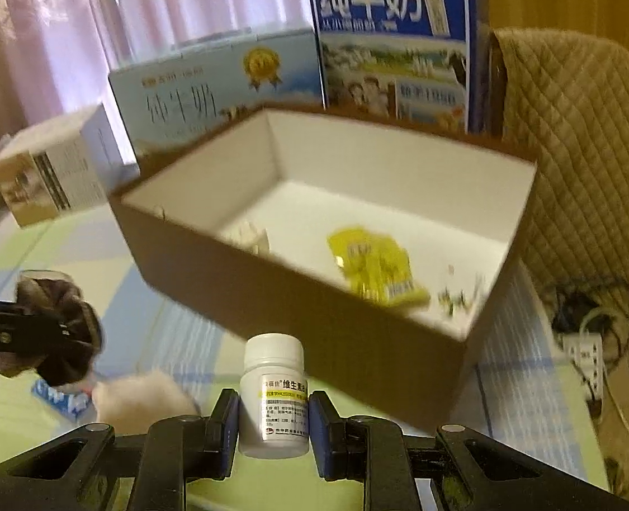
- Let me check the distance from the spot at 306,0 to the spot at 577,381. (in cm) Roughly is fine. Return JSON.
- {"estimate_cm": 136}
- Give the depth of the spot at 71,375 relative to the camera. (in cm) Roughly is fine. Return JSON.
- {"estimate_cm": 18}
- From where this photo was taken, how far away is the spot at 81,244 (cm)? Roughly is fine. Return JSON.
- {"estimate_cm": 52}
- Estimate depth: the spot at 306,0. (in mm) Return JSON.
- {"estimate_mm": 1226}
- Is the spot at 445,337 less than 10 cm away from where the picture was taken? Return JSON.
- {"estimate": false}
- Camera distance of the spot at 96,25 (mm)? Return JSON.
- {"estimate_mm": 1214}
